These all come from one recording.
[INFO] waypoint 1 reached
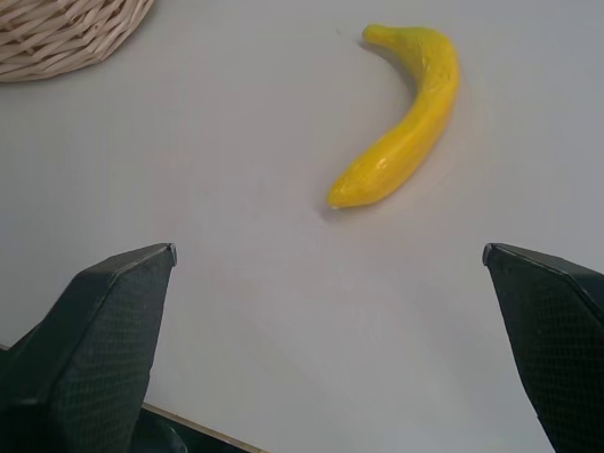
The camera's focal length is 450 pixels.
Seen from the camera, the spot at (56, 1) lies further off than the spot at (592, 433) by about 8.3 inches.
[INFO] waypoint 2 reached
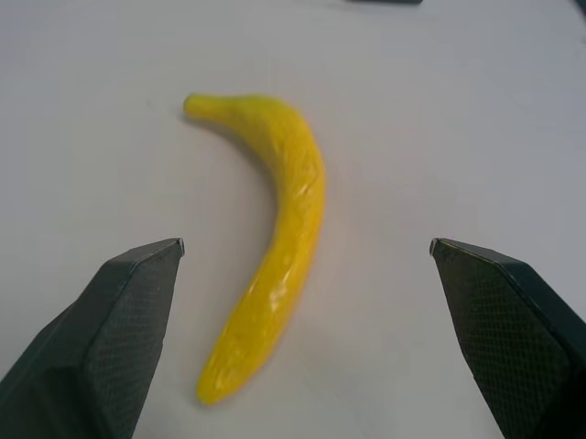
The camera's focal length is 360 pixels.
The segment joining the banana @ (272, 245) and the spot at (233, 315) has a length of 1.4 inches.
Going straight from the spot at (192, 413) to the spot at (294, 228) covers 3.5 inches.
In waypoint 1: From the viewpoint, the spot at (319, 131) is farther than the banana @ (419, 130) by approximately 1.5 inches.
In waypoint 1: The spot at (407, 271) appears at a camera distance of 9.3 inches.
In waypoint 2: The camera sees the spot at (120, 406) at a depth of 2.5 inches.
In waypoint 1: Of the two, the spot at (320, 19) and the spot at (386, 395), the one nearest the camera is the spot at (386, 395).
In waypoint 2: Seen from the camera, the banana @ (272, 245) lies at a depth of 6.6 inches.
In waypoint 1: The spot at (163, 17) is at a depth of 14.0 inches.
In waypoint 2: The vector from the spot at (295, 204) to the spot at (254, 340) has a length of 2.5 inches.
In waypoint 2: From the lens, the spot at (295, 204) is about 6.8 inches away.
